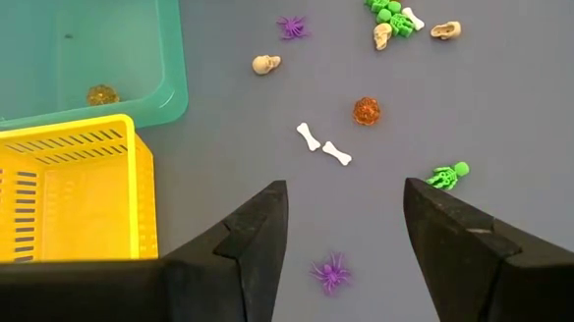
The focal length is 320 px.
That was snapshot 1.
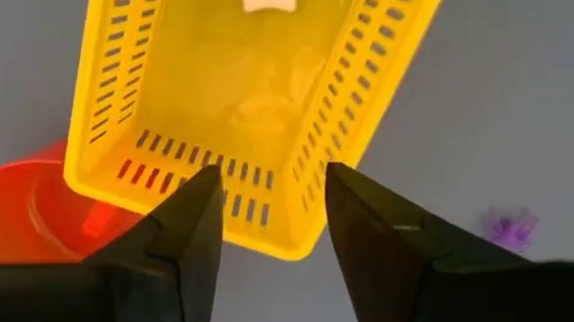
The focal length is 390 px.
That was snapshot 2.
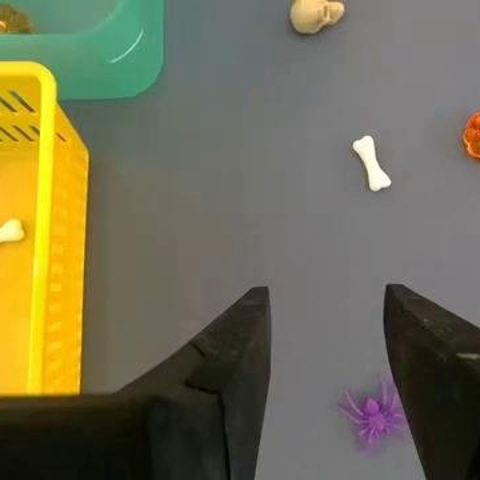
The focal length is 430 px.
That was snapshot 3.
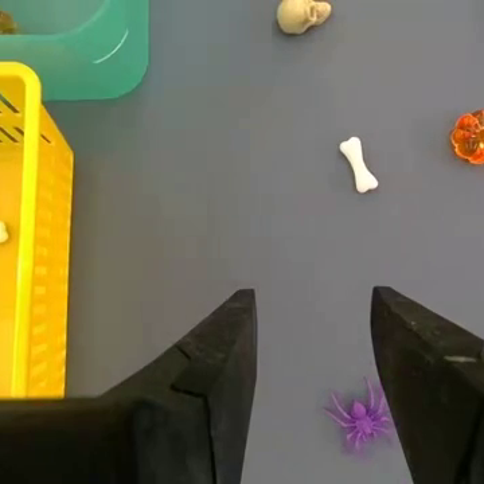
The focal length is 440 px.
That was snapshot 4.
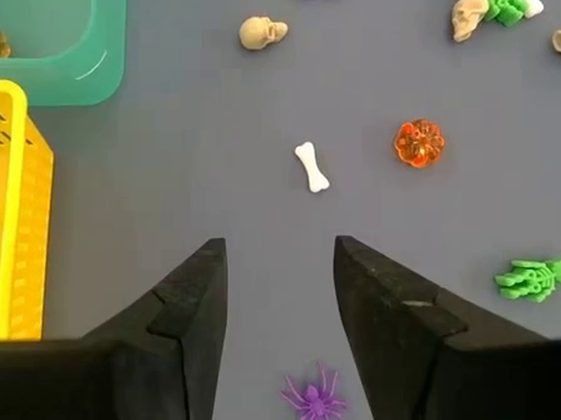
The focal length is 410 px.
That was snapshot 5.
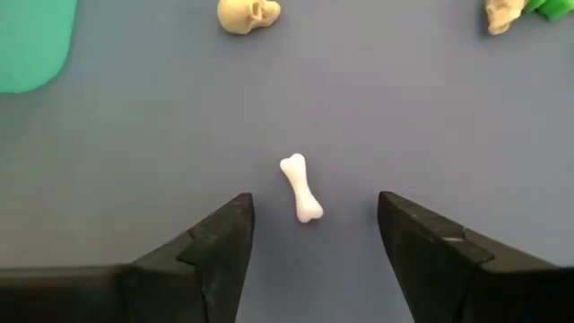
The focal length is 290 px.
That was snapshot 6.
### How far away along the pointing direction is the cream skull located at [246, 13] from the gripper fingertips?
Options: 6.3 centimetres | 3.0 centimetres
3.0 centimetres

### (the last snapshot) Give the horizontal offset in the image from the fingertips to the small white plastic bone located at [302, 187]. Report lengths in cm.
Left 0.4 centimetres

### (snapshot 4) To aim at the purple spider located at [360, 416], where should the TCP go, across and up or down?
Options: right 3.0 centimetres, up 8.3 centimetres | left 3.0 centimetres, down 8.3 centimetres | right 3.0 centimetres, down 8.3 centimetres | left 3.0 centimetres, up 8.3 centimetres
right 3.0 centimetres, down 8.3 centimetres

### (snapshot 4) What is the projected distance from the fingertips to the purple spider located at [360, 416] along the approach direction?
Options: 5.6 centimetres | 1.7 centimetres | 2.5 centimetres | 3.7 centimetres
5.6 centimetres

